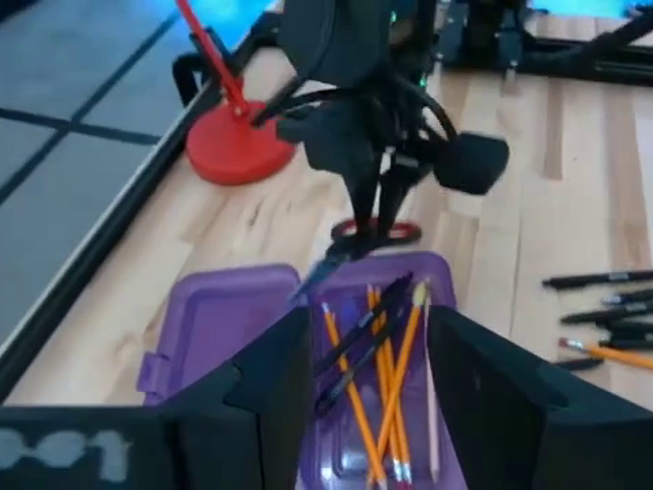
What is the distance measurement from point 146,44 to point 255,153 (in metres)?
2.375

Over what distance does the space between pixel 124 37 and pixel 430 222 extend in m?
2.711

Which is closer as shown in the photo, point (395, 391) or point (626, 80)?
point (395, 391)

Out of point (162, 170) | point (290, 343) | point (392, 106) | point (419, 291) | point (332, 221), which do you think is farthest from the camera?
point (162, 170)

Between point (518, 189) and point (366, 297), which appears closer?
point (366, 297)

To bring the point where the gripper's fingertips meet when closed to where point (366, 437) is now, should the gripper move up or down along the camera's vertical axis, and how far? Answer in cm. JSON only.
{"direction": "down", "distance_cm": 13.8}

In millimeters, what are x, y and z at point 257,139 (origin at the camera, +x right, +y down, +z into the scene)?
(-90, -138, 579)

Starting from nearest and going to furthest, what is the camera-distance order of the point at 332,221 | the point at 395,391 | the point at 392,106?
the point at 392,106
the point at 395,391
the point at 332,221

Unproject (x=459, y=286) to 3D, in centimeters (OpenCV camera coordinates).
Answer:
(13.7, 4.3, 45.3)

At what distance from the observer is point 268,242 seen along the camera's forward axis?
20.00 inches

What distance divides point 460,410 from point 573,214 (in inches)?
19.21

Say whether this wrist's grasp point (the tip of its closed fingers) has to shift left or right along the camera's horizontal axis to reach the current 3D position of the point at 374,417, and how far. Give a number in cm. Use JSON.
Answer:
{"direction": "right", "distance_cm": 3.0}

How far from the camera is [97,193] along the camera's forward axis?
70.92 inches

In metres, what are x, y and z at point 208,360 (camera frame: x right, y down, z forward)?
(-0.114, 0.111, 0.427)

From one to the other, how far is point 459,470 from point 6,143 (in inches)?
95.36

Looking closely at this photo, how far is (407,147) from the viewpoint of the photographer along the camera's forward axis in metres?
0.320

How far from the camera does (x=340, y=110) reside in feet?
0.939

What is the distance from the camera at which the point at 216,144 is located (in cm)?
58.0

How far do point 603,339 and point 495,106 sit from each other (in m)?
0.356

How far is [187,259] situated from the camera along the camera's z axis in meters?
0.503

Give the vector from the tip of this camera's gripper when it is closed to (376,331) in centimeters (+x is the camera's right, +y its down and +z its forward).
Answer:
(3.6, 6.3, 31.3)

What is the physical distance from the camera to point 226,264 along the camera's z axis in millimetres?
495

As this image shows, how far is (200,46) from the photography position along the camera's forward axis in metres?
0.546

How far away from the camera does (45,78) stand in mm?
2374

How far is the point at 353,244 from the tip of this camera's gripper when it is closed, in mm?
270

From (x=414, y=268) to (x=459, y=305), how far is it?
0.190 ft

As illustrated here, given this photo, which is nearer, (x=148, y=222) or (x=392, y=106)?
(x=392, y=106)
